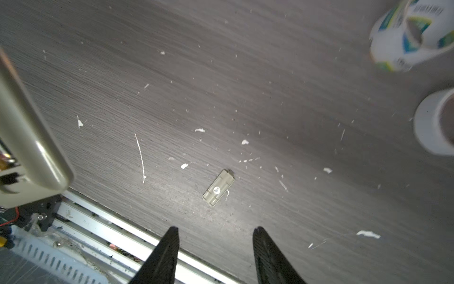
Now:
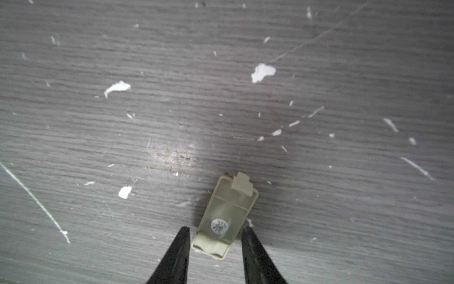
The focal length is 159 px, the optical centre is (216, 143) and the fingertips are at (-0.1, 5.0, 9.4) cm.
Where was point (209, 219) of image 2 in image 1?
[213, 186]
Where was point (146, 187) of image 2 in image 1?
[193, 166]
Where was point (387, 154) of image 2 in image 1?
[275, 178]
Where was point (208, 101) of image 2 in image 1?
[227, 144]
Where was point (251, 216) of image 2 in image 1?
[229, 190]
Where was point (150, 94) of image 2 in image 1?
[209, 136]
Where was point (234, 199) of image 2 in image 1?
[225, 180]
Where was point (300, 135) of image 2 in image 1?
[251, 164]
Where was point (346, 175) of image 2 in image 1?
[263, 182]
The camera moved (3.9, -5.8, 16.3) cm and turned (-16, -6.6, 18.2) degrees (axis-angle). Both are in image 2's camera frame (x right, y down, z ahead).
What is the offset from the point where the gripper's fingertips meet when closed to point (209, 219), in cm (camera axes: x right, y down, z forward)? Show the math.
Same point in image 1: (213, 186)
Lens distortion: small
Without the rotation = (213, 186) rotated by (16, 6.6, -18.2) degrees = (237, 137)
Parallax in y = 137 - 219 = -82 px
Pixels from centre = 137 - 143 = -6 px
Depth = (focal length * move down - pixels from centre * move ahead) / parallax = (159 * (-5.8) - (-6) * 16.3) / (-82) = (-922.2 - (-97.8)) / (-82) = -824.4 / (-82) = 10.1 cm
Right of the camera ≈ -0.5 cm
Down from the camera ≈ 4.5 cm
From the fingertips = (right, down, depth) - fingertips = (-0.5, 4.5, 10.1) - (-0.1, 5.0, 9.4) = (-0.4, -0.5, 0.7) cm
Between the fingers? maybe
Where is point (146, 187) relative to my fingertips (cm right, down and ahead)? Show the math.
Same point in image 1: (193, 166)
Lens distortion: small
Without the rotation = (193, 166) rotated by (16, 6.6, -18.2) degrees = (213, 125)
Parallax in x = 213 - 146 = 67 px
Pixels from centre = 213 - 216 = -3 px
Depth = (focal length * move right - pixels from centre * move ahead) / parallax = (159 * 3.9 - (-3) * 16.3) / 67 = (620.1 - (-48.9)) / 67 = 669 / 67 = 10.0 cm
Right of the camera ≈ -4.4 cm
Down from the camera ≈ 2.5 cm
From the fingertips = (right, down, depth) - fingertips = (-4.4, 2.5, 10.0) - (-0.1, 5.0, 9.4) = (-4.3, -2.5, 0.6) cm
Between the fingers? no
